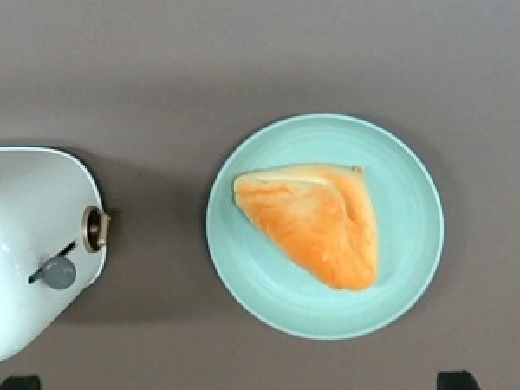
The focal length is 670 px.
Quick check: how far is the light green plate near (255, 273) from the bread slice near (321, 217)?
approximately 98 millimetres
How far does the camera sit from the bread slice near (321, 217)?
approximately 536 millimetres
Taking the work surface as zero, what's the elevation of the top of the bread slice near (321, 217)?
approximately 50 millimetres
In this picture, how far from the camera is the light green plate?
approximately 594 millimetres
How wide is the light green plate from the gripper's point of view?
approximately 201 millimetres
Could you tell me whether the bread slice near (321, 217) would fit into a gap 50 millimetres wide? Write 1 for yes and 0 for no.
0
